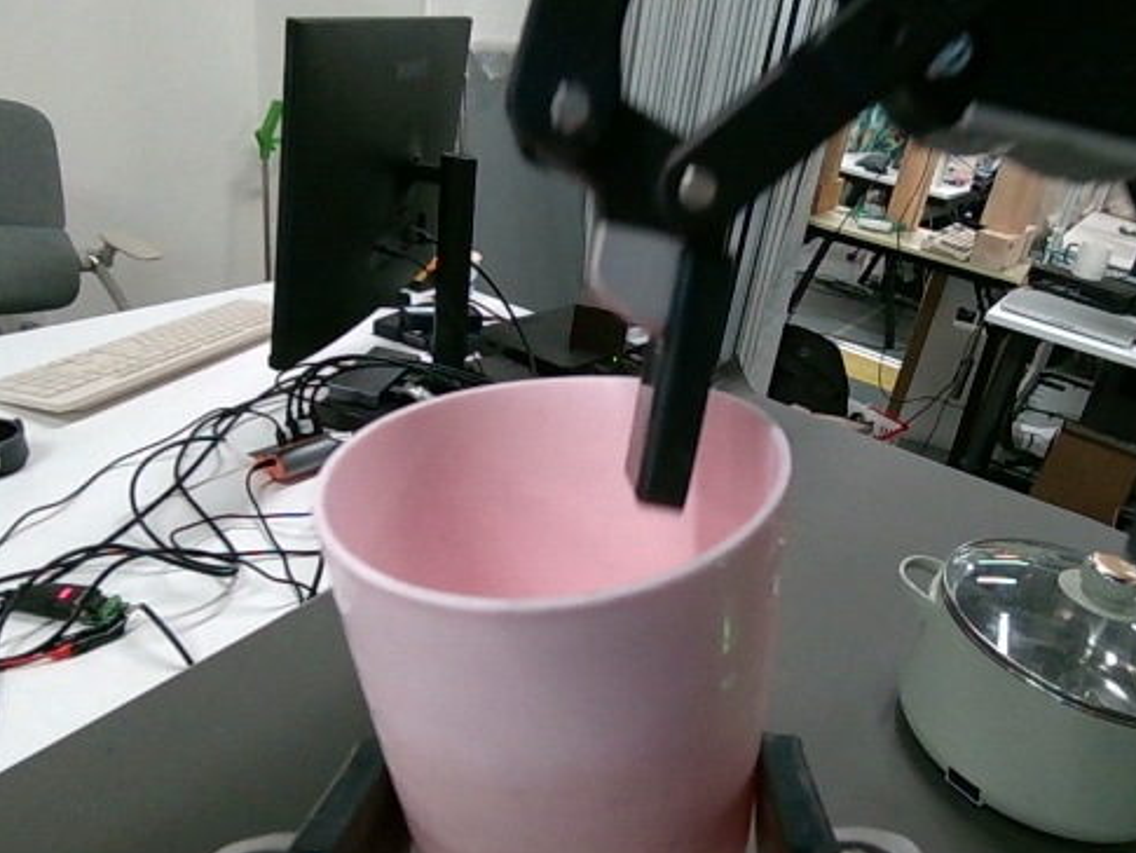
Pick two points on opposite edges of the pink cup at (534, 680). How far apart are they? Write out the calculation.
Physical size ≈ 5.6 cm
Opposite edges: (357, 665), (765, 701)
Apparent size = √((765 - 357)² + (701 - 665)²) = 410 px
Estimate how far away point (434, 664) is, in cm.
10.6
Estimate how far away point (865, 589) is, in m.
0.97
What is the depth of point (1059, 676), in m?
0.65
